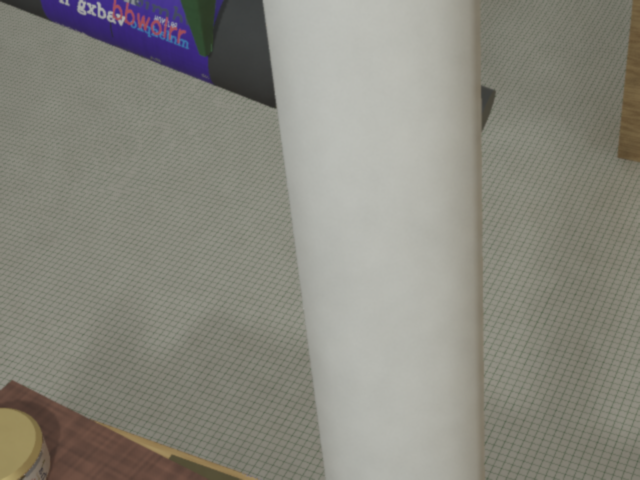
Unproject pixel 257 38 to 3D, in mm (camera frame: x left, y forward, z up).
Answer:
(34, 622, 109)

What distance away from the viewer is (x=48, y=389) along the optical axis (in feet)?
7.074

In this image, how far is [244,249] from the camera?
7.969ft

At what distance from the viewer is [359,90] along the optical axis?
308 mm

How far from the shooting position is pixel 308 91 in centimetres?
31.5

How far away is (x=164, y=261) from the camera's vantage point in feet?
7.938

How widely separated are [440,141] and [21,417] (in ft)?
2.113

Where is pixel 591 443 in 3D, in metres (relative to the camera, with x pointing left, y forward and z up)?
(-0.459, 1.953, -0.344)

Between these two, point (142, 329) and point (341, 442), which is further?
point (142, 329)

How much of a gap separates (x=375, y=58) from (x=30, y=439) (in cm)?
64.4

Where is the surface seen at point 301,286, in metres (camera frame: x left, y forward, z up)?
(0.006, 0.373, -0.015)

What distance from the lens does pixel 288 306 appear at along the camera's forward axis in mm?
2280

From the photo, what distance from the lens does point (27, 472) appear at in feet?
2.792

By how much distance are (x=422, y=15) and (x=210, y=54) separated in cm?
35.3

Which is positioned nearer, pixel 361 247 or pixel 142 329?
pixel 361 247

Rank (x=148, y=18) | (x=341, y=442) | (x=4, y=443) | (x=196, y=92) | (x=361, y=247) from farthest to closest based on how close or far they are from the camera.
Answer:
1. (x=196, y=92)
2. (x=4, y=443)
3. (x=148, y=18)
4. (x=341, y=442)
5. (x=361, y=247)

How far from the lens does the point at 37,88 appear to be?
9.878ft

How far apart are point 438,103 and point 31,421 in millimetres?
647

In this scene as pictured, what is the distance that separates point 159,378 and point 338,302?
6.031ft

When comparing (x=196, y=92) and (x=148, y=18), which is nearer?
(x=148, y=18)

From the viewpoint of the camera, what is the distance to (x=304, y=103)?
31.8cm

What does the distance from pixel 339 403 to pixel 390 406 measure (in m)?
0.019

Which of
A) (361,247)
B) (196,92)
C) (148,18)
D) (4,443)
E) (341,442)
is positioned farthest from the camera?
(196,92)
